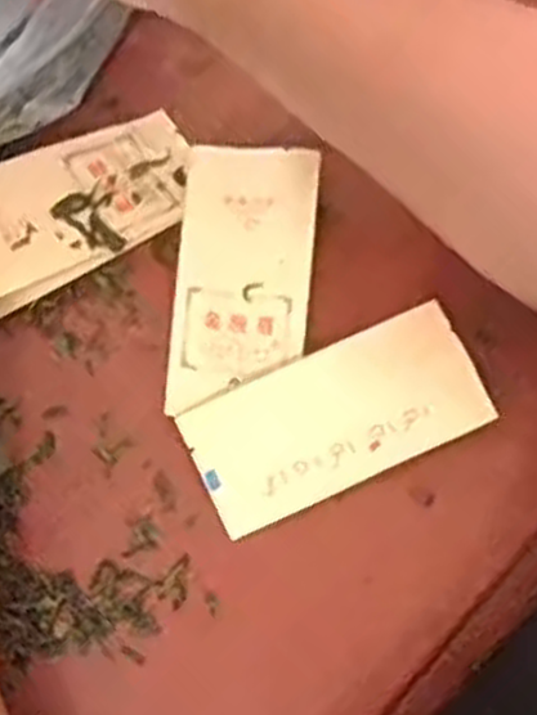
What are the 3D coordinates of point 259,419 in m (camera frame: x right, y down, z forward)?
(-0.004, 0.024, 0.385)

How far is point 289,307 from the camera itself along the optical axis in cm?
40.3

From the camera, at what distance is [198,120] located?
43.5cm

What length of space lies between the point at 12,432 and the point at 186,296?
8.6cm

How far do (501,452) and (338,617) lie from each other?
0.289 ft

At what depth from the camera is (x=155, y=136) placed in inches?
17.12

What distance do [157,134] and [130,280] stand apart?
0.067 m

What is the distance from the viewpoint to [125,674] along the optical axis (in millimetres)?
359

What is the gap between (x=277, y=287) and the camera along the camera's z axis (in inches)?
15.92

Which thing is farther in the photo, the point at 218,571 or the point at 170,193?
the point at 170,193

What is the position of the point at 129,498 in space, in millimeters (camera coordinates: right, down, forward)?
(-53, 54, 381)

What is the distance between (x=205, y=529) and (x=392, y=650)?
8.4 cm

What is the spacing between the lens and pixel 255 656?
0.367 metres

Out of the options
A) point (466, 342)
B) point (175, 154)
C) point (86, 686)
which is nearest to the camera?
point (86, 686)

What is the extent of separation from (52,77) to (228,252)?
9.2 centimetres

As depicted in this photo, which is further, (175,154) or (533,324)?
(175,154)

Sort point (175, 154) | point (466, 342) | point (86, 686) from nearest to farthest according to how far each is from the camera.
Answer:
point (86, 686) → point (466, 342) → point (175, 154)

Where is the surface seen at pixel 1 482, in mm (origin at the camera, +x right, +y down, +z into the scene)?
(-102, 48, 377)

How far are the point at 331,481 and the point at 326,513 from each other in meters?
0.012

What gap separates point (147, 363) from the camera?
40.2cm

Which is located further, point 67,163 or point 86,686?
point 67,163

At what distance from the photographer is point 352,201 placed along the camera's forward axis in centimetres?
40.9

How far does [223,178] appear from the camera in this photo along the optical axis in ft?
1.356
